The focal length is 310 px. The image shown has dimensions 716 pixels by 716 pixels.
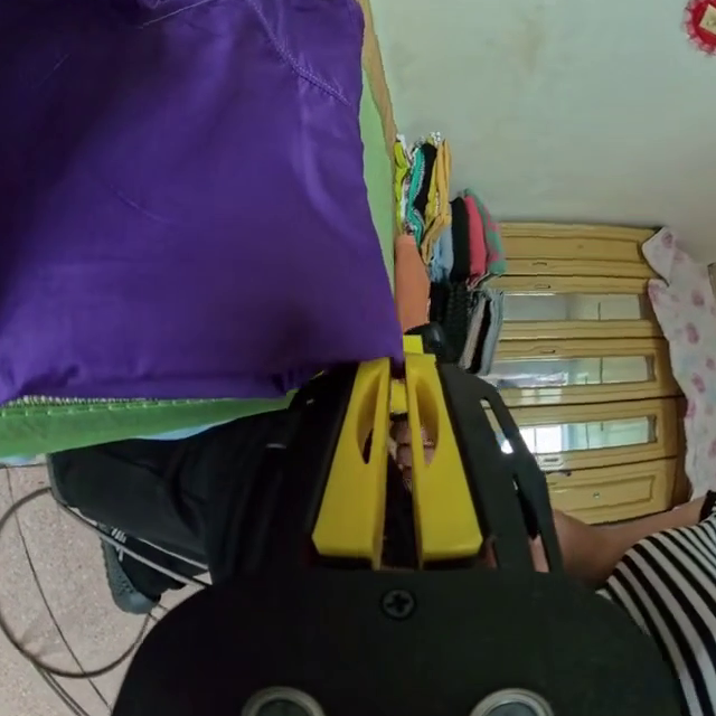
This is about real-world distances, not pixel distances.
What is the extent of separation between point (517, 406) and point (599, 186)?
135.8cm

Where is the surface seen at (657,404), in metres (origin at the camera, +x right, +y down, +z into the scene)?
(1.865, 0.285, 1.385)

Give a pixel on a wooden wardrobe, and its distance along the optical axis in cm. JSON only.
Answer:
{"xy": [584, 379], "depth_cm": 155.3}

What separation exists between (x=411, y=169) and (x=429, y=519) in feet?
3.976

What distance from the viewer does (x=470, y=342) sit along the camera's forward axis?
134.1 centimetres

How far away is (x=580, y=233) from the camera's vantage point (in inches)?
62.04

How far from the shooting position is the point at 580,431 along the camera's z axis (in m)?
1.544

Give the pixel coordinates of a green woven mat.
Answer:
(81, 429)

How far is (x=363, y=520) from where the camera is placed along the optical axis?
6.6cm

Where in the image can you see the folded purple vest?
(137, 156)

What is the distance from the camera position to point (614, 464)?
4.742ft

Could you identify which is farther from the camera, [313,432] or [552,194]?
[552,194]

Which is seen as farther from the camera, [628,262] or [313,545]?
[628,262]

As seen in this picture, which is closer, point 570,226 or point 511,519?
point 511,519

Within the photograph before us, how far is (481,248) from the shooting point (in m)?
1.378

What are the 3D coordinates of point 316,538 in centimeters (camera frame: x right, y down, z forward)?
(-1.0, 4.0, 6.3)

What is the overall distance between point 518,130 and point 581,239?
3.116 ft

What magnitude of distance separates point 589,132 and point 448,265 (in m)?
0.919

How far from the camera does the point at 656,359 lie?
4.619 ft

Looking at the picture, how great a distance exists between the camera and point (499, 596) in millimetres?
42
